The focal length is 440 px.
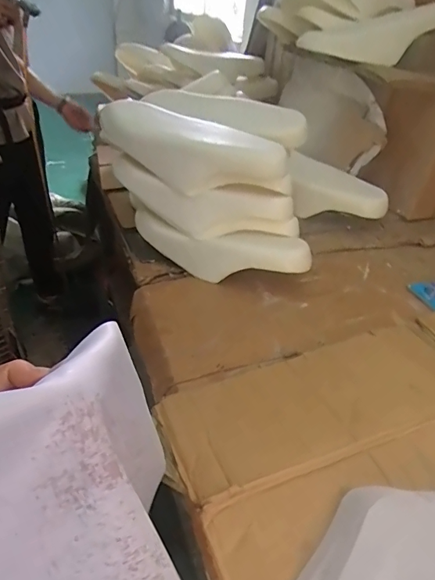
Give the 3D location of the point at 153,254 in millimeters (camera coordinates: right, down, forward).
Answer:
(-177, -98, 1226)

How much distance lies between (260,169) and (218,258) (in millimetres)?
252

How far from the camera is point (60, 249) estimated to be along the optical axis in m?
2.29

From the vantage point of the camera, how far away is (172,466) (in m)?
0.68

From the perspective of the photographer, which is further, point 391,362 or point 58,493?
point 391,362

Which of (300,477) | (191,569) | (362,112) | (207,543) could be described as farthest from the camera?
(362,112)

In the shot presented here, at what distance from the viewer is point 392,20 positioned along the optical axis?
1.45 m

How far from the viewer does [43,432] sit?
0.900ft

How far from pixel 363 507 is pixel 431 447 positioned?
0.608ft

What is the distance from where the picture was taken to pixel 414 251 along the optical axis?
1310 mm

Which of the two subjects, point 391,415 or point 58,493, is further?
point 391,415

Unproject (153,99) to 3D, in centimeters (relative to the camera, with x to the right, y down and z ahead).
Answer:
(-17.6, -52.4, 124.5)

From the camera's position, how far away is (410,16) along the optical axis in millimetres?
1444

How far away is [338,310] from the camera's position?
1.06 meters

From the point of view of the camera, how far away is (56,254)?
2.29m

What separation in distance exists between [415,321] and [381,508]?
0.50 meters

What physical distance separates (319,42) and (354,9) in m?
0.36

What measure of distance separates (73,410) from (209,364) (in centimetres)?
61.3

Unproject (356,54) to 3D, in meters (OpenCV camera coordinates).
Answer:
(0.444, -0.749, 1.452)

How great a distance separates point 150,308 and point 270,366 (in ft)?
1.02

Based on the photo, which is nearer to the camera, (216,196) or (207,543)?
(207,543)

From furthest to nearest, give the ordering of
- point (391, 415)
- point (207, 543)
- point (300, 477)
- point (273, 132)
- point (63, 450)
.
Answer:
point (273, 132) > point (391, 415) > point (300, 477) > point (207, 543) > point (63, 450)

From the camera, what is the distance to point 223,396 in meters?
0.79
